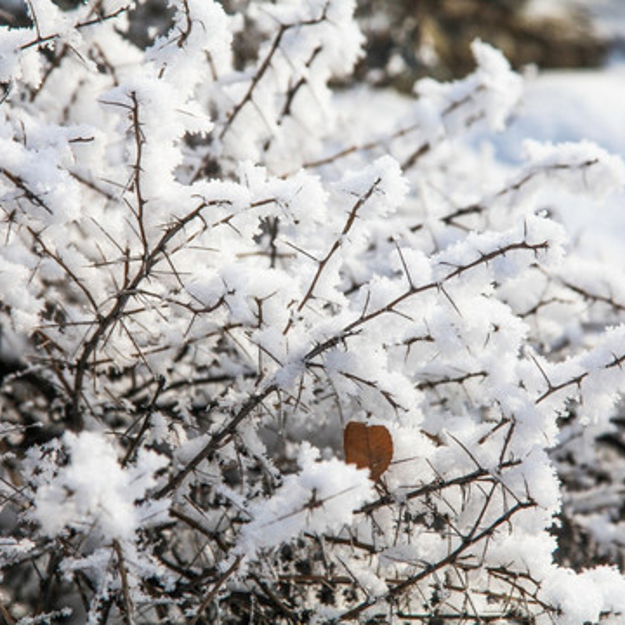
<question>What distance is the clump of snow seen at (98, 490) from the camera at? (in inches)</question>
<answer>about 14.1 in</answer>
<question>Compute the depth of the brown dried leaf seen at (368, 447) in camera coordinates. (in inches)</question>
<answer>about 18.9 in</answer>
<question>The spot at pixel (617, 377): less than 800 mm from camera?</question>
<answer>yes</answer>
